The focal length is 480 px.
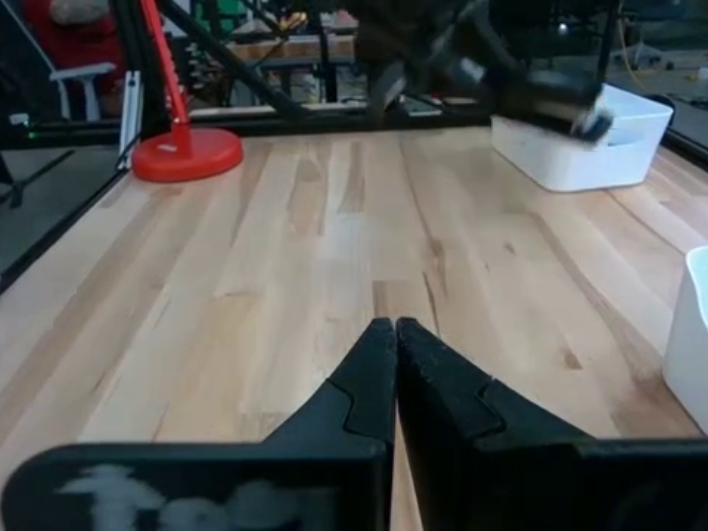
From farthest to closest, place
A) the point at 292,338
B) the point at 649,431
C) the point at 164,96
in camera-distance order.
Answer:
1. the point at 164,96
2. the point at 292,338
3. the point at 649,431

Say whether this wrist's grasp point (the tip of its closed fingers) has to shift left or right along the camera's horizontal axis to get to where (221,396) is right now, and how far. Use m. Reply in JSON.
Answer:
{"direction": "left", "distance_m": 0.094}

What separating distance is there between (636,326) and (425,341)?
307 mm

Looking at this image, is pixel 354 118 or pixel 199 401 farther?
pixel 354 118

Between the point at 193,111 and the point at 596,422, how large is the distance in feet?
2.485

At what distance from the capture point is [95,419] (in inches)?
11.37

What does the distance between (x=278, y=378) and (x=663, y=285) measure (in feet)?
0.997

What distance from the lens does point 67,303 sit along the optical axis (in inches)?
15.46

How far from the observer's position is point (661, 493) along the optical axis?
3.6cm

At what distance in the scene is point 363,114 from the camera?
74.8 centimetres

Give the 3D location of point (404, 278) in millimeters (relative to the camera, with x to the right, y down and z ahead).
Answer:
(42, 10, 401)

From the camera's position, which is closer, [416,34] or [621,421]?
[621,421]

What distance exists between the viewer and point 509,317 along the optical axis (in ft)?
1.147

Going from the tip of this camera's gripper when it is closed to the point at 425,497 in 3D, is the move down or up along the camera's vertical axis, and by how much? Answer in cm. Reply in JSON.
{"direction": "down", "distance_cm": 2.1}

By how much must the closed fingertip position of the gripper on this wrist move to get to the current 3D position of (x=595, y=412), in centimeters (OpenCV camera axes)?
(12.7, 6.6, 16.5)

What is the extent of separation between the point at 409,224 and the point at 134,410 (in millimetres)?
294

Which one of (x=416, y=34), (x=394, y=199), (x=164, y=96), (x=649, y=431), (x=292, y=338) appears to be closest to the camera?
(x=649, y=431)

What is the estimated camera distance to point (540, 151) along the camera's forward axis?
51.6 centimetres

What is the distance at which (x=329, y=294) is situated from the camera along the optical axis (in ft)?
1.265

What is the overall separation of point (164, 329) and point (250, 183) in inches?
10.69

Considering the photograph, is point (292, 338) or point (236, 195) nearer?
point (292, 338)

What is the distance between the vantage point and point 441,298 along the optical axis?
374 millimetres

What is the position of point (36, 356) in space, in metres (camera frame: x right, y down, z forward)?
(-0.225, 0.064, 0.339)

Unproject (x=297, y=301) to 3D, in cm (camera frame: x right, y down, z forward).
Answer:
(-4.5, 2.8, 38.0)

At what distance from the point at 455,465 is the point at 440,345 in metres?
0.028

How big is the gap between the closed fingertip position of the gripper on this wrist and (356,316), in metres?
0.252

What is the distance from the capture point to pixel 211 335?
1.148 ft
